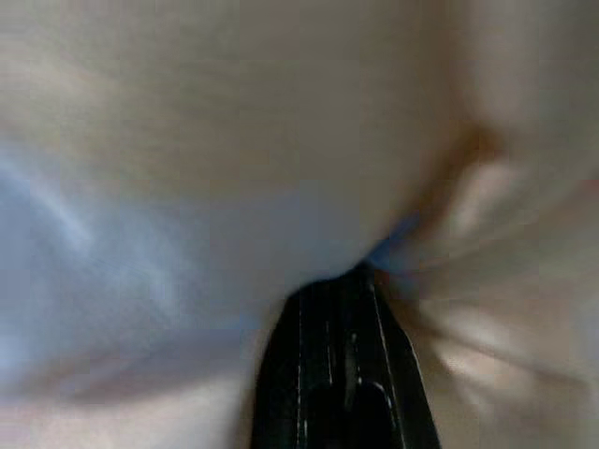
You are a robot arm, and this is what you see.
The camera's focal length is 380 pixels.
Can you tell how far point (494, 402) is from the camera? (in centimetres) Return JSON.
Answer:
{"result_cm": 9.4}
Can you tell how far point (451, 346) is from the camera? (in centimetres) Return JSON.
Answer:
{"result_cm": 9.1}
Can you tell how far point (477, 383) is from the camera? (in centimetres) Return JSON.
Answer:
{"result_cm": 9.6}
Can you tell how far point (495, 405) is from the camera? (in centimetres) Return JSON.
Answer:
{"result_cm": 9.4}
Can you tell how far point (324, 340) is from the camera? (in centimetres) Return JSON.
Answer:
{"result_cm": 6.8}
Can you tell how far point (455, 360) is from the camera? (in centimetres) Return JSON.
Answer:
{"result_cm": 9.4}
